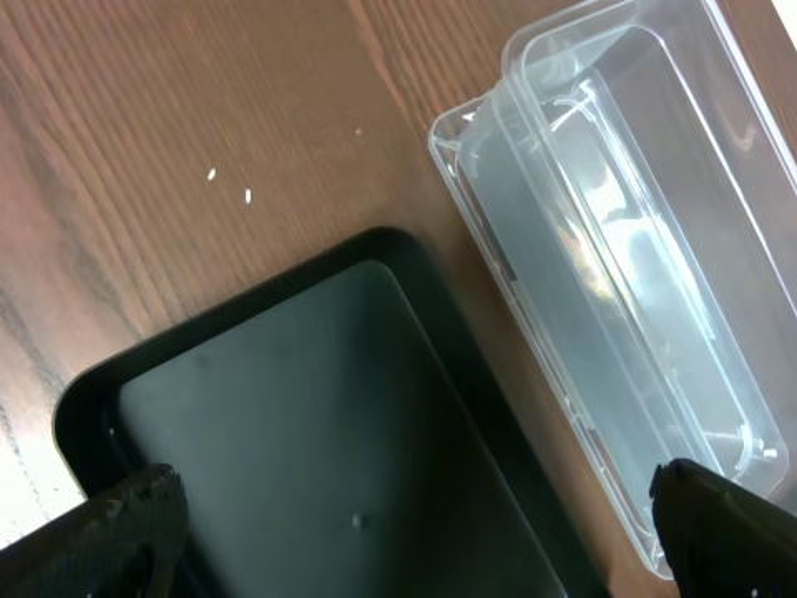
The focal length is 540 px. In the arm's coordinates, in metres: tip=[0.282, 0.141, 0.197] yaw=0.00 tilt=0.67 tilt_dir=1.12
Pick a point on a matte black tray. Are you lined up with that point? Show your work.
Matte black tray: pixel (314, 399)
Where the gripper would land if lowered straight down: (286, 411)
Gap right in the picture ≈ 0.014 m
Gap up in the picture ≈ 0.006 m
Picture right, in the arm's axes = (cos(yaw), sin(yaw)) = (cos(0.00), sin(0.00)) = (1.000, 0.000)
Picture up, in the arm's axes = (-sin(yaw), cos(yaw)) = (0.000, 1.000)
Move = gap right × picture right + gap up × picture up = 0.014 × (1.000, 0.000) + 0.006 × (0.000, 1.000) = (0.014, 0.006) m
Goal = tip + move = (0.282, 0.141) + (0.014, 0.006) = (0.296, 0.147) m
Length of the move = √(0.014² + 0.006²) = 0.015 m
Lined up (within 0.02 m)? 0.015 < 0.02, so yes
